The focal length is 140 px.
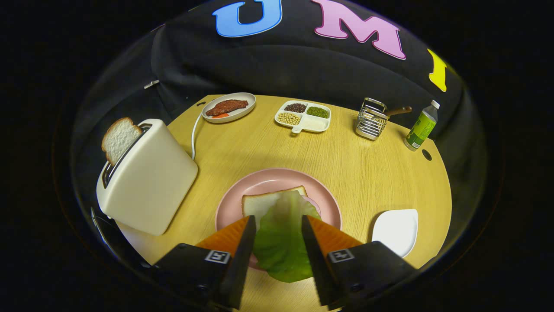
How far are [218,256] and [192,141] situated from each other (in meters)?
0.379

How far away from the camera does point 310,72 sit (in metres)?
0.448

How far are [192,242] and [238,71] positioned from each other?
720 mm

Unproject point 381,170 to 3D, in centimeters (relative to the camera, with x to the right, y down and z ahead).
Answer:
(24.8, 2.6, 28.8)

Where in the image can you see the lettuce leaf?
(283, 243)

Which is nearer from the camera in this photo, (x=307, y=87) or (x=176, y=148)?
(x=176, y=148)

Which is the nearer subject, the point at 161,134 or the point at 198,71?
the point at 161,134

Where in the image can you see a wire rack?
[371,119]

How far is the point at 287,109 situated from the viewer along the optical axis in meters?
0.448

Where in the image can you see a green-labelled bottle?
(422, 126)

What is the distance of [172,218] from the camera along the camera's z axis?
0.215 meters

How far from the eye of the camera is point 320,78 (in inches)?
18.10

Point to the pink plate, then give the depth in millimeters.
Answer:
[320,190], 239 millimeters

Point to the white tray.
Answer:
[398,229]

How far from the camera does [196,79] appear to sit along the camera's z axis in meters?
0.558

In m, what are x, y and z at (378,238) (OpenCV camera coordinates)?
(0.183, 0.166, 0.179)

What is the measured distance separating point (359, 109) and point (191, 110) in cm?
76.8

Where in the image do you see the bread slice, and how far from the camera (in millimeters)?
[264, 201], 223 millimeters

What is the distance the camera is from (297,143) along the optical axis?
355 millimetres

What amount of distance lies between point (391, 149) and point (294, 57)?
508 mm

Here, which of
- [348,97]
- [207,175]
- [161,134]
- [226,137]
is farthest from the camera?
[348,97]

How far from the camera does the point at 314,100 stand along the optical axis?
556 mm

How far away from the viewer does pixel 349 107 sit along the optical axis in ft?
1.745
